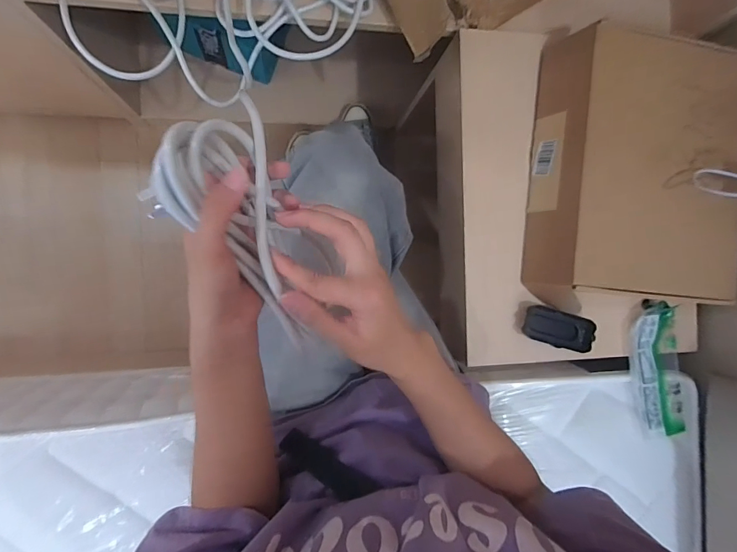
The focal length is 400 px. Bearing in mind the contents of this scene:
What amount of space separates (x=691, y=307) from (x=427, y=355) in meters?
0.555

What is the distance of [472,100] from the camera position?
1.928 feet

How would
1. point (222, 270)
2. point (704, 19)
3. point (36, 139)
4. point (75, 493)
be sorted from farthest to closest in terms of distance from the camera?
point (36, 139) → point (704, 19) → point (75, 493) → point (222, 270)

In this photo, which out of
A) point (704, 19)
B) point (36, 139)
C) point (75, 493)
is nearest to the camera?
point (75, 493)

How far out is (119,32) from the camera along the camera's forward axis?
31.99 inches

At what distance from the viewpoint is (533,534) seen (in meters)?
0.281

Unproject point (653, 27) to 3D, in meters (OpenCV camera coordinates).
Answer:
(0.465, -0.405, 0.657)

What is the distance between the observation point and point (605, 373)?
0.628 metres

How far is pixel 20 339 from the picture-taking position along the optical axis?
0.882 meters

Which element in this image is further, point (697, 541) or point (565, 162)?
point (697, 541)

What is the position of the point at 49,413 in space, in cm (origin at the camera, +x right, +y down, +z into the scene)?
(-43.4, 18.7, 54.9)

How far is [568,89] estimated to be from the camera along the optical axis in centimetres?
55.4

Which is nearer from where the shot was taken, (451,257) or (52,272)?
(451,257)

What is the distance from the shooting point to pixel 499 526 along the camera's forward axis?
0.953ft

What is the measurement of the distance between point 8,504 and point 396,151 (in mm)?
931

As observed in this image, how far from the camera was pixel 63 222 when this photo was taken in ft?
2.992

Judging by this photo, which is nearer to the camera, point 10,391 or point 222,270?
point 222,270

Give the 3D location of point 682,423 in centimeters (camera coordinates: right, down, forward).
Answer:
(47.9, 22.5, 61.6)

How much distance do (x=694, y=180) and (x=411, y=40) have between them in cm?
41.7

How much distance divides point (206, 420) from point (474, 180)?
46.4cm

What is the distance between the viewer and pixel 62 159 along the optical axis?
89.3 centimetres

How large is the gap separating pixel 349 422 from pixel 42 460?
0.406 meters

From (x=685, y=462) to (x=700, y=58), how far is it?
0.580 metres
